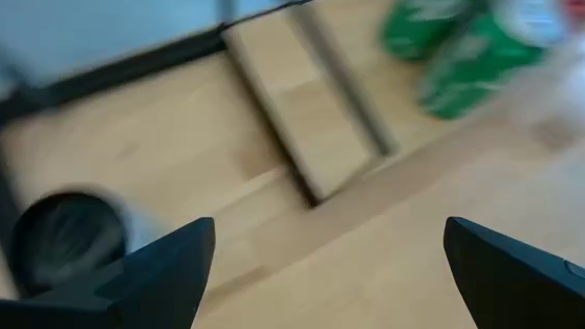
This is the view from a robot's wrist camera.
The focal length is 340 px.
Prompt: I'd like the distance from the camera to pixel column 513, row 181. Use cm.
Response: Looks like 40.5 cm.

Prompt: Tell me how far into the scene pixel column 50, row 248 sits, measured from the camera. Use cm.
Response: Looks like 16.1 cm.

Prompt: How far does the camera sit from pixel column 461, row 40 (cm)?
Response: Approximately 27.5 cm.

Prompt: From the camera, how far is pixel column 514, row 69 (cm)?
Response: Approximately 26.1 cm.

